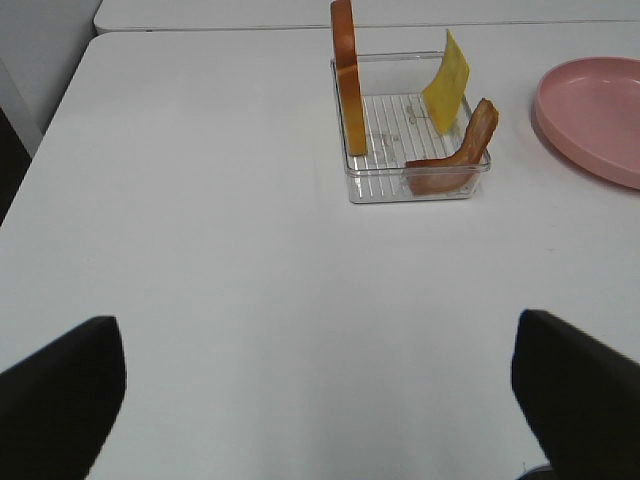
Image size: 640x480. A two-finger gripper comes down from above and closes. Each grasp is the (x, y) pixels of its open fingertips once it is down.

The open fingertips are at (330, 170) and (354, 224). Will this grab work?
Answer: No

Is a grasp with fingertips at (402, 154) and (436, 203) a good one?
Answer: Yes

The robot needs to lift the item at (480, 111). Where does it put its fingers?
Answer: [[399, 158], [430, 199]]

